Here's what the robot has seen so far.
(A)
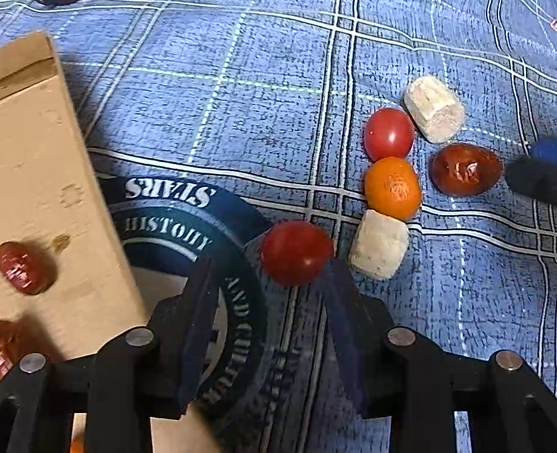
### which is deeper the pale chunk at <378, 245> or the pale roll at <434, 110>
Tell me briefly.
My answer is the pale roll.

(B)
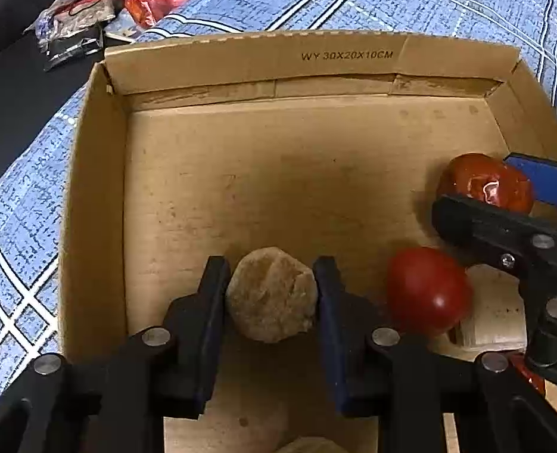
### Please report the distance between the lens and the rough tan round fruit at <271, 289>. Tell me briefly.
Somewhere near 10.6 cm.

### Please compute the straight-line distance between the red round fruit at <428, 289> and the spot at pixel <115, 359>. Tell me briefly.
The distance is about 9.2 cm.

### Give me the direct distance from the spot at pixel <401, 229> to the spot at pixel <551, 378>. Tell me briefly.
Looks like 9.2 cm.

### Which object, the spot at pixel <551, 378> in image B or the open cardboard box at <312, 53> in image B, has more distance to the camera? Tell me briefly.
I'd go with the open cardboard box at <312, 53> in image B.

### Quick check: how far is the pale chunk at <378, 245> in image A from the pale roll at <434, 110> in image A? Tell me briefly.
The distance is about 9.2 cm.

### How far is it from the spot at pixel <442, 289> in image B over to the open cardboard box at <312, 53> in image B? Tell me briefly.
My estimate is 10.1 cm.

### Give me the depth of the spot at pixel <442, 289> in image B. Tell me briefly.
Close to 10.9 cm.

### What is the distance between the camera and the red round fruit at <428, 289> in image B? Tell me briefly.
About 11.0 cm.

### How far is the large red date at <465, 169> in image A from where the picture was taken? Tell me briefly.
It's about 17.9 cm away.

